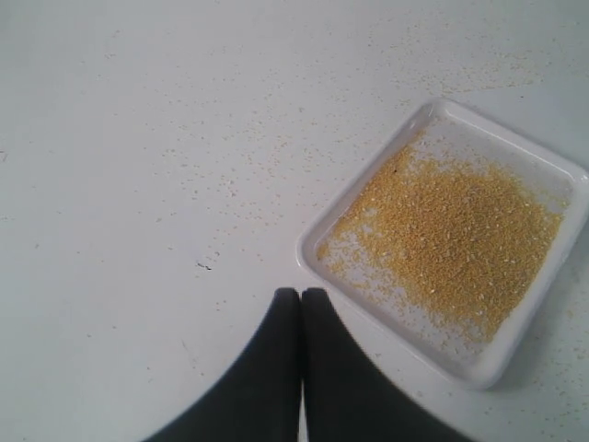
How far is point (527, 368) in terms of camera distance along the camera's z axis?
0.357 metres

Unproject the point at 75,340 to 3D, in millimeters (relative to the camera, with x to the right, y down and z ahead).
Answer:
(-179, 115, 376)

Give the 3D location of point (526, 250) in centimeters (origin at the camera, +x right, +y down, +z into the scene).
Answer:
(20.8, 4.5, 40.7)

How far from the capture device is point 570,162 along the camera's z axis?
455mm

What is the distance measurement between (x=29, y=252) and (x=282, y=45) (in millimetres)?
364

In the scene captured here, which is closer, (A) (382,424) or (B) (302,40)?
(A) (382,424)

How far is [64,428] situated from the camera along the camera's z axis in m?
0.340

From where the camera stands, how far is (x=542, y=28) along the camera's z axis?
1.883 ft

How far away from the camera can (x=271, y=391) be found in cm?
7.2

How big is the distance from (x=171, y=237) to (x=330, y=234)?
14.9 centimetres

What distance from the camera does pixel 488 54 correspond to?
0.550 m

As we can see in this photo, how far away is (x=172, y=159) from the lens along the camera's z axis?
0.476 meters

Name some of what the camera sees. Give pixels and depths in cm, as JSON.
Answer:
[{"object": "tray", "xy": [502, 363], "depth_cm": 35.4}]

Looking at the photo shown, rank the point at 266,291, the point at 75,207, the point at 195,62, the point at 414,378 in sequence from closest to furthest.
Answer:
the point at 414,378
the point at 266,291
the point at 75,207
the point at 195,62

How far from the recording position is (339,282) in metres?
0.397

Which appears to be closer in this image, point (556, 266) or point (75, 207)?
point (556, 266)

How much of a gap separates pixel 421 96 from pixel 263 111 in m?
0.180

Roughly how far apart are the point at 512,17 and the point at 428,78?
0.162m
